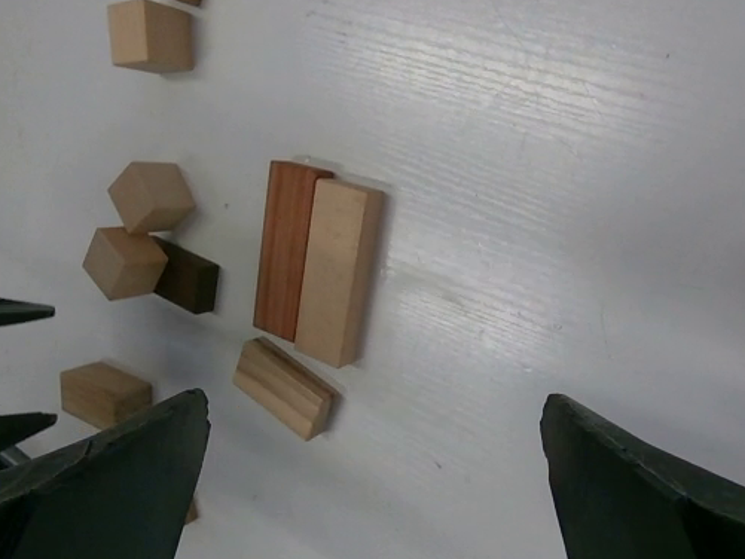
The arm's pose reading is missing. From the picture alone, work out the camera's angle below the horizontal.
Approximately 57°.
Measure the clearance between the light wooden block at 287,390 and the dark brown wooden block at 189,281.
Approximately 4 cm.
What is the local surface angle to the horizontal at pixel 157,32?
Approximately 87°.
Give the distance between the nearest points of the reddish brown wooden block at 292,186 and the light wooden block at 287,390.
Approximately 1 cm.
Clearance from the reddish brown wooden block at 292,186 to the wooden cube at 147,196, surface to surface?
Approximately 6 cm.
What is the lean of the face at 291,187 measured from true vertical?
Approximately 89°.
